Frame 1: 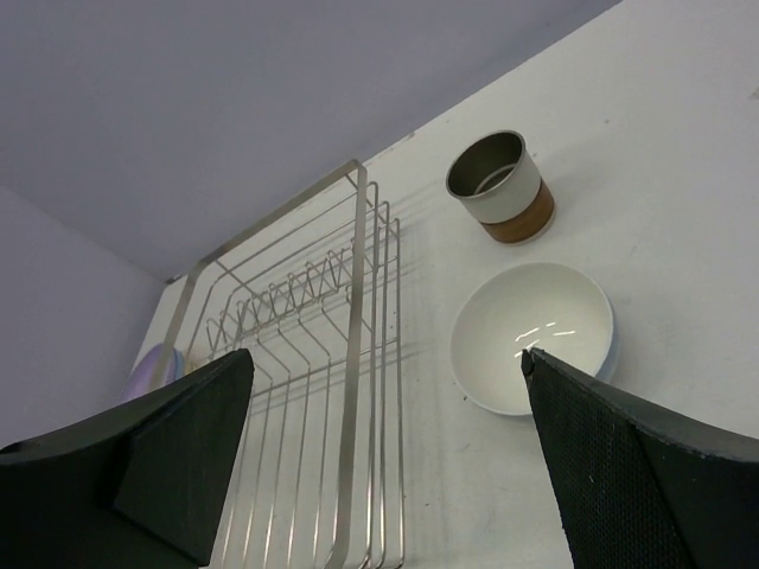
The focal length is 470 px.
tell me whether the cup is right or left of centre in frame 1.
Right.
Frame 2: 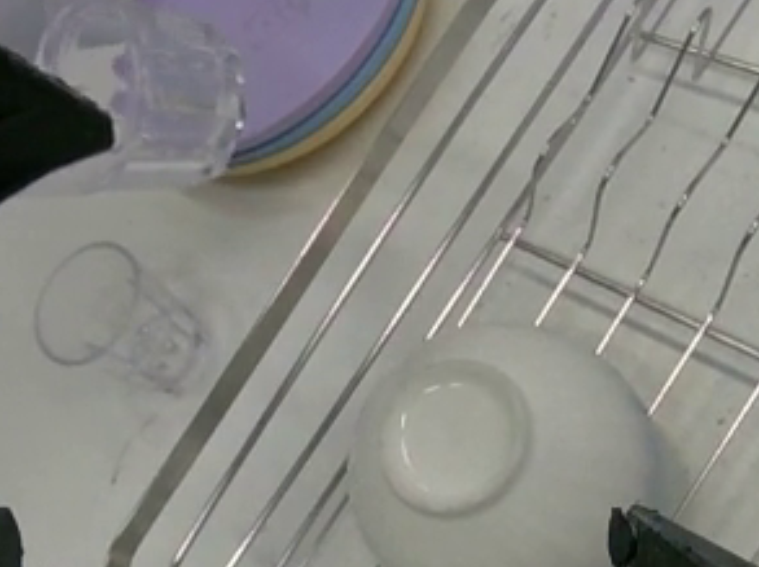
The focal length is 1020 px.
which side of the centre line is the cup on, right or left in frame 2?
Left.
